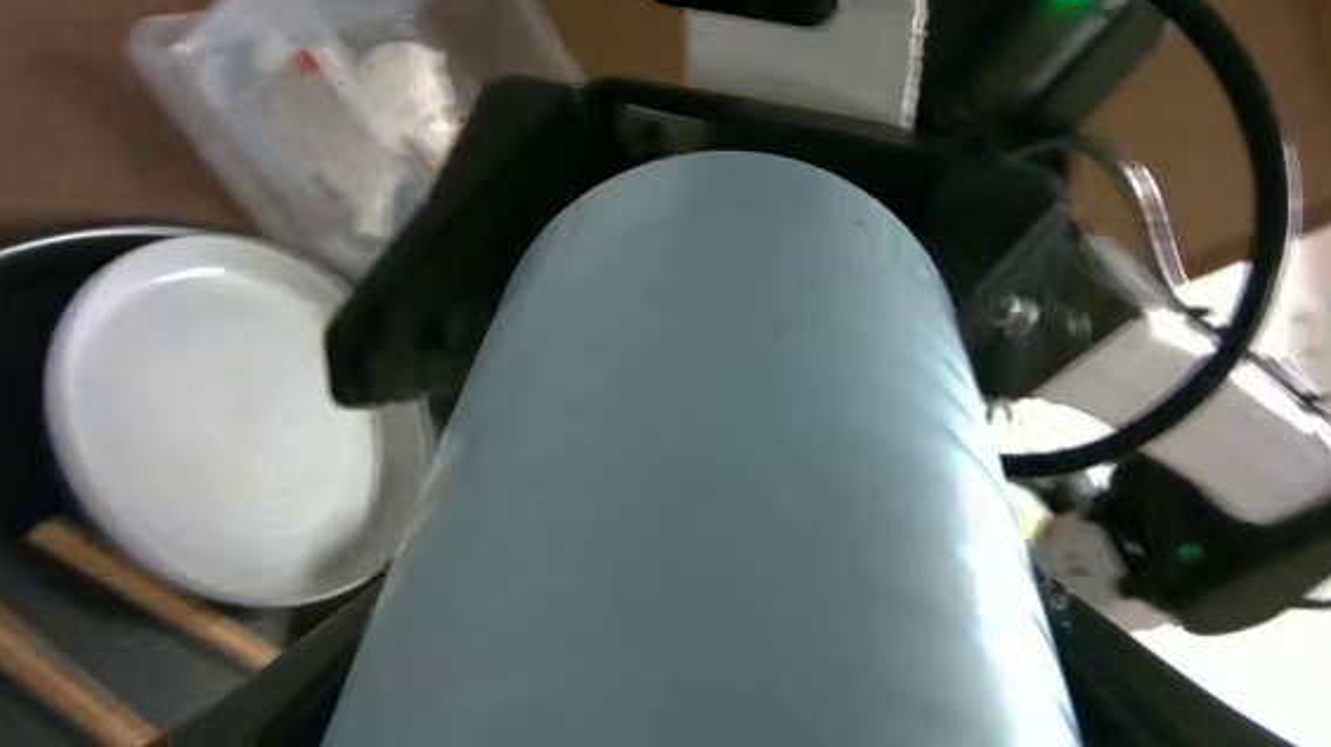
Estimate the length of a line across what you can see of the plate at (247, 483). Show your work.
Actual size ~ 17.9 cm
Edges: (128, 255), (333, 595)
Size in the image = sqrt((333 - 128)**2 + (595 - 255)**2) = 397 px
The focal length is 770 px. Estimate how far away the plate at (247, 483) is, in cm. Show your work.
Distance = focal length * actual size / size in the image = 770 * 17.9 / 397 = 34.7 cm
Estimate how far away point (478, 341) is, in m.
0.152
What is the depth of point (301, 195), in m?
0.457
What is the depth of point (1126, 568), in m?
0.419
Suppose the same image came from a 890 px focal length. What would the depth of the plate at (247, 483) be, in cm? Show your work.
Distance = focal length * actual size / size in the image = 890 * 17.9 / 397 = 40.1 cm
